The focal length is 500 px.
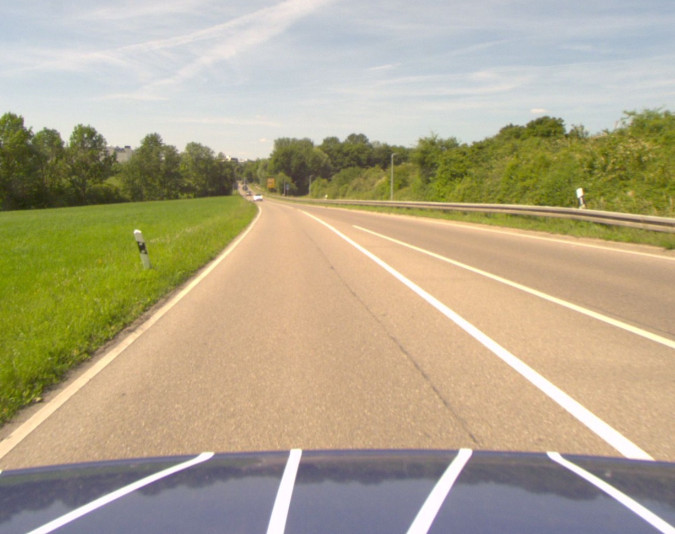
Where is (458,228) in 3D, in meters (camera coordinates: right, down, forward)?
(4.63, -1.59, 19.99)

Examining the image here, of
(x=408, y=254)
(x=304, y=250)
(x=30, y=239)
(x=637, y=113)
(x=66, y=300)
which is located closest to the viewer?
(x=66, y=300)

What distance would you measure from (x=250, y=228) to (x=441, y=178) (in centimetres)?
1709

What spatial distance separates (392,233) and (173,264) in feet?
32.2

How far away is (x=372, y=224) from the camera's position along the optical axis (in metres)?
23.4

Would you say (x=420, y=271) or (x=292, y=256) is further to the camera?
(x=292, y=256)

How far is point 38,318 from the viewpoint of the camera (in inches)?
260

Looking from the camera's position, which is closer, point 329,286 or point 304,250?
point 329,286

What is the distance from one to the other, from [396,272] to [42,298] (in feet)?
21.6

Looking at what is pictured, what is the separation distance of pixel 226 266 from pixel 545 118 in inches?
1256

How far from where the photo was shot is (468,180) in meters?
30.7

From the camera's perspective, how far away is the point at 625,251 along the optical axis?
37.7ft

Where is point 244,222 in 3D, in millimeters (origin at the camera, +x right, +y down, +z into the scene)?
(-4988, -2382, 25960)

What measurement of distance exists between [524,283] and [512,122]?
33208 millimetres

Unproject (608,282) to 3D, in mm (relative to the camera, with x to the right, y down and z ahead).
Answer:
(4373, 193, 8715)

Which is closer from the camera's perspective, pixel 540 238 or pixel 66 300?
pixel 66 300

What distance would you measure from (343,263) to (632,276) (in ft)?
18.3

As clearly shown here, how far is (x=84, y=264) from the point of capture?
11936mm

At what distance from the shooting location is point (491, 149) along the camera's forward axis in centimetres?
3560

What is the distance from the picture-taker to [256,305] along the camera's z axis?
7.68m

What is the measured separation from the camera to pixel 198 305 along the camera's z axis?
7729mm

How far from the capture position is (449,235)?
1708 centimetres

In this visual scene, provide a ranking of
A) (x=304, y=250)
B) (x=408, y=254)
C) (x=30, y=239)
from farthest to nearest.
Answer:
(x=30, y=239), (x=304, y=250), (x=408, y=254)
